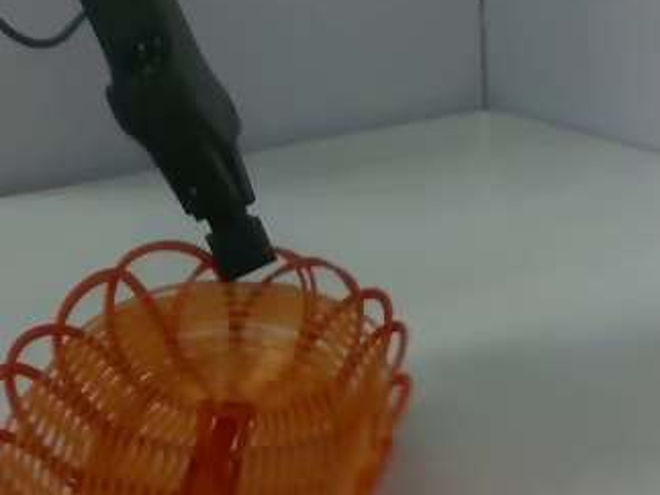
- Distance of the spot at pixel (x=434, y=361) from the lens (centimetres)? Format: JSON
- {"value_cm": 50.0}
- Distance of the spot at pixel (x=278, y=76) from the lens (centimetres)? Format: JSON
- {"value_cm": 90.1}
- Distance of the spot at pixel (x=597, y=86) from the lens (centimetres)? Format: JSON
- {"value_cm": 83.5}
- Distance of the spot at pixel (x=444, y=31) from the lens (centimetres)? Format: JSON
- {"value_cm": 94.3}
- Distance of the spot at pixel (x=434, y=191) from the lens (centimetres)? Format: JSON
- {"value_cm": 75.4}
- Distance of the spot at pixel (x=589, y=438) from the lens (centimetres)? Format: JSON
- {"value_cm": 42.5}
